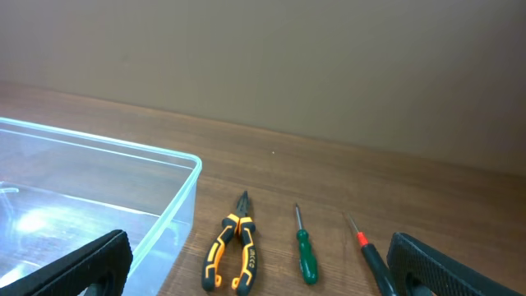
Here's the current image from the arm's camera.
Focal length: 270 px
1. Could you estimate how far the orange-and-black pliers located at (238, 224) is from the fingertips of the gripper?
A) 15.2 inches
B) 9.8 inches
B
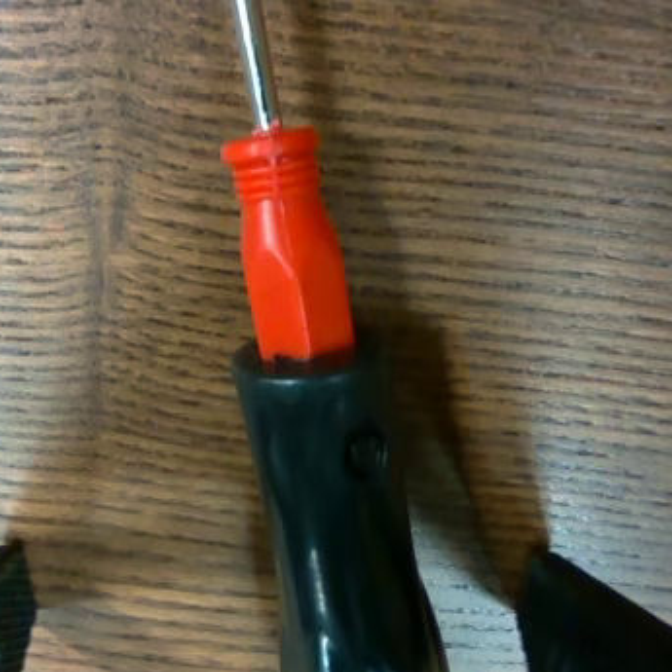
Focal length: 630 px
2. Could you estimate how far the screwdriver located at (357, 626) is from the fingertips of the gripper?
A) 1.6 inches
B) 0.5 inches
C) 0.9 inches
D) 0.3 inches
C
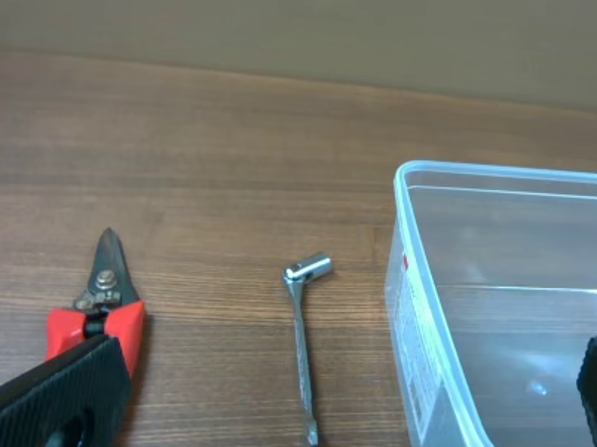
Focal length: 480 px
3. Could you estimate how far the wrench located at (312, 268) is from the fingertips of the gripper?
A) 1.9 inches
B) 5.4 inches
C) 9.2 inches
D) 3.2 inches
C
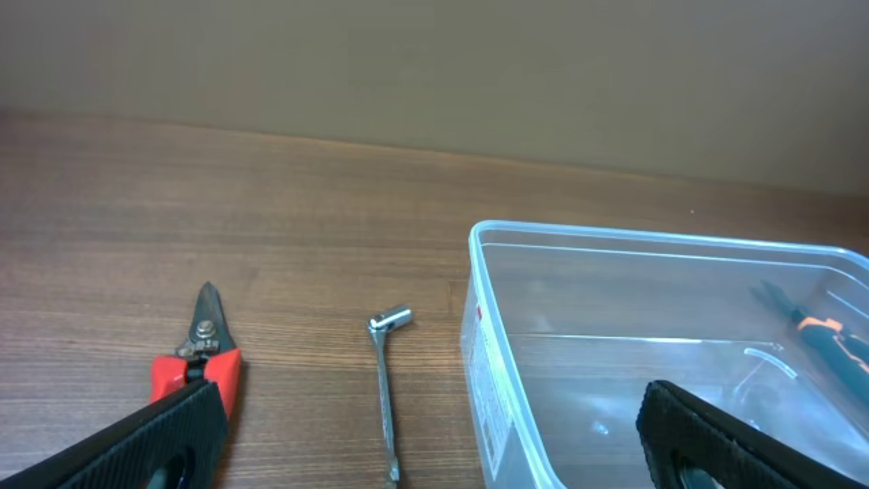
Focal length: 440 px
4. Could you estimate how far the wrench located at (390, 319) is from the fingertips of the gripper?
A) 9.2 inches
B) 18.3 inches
A
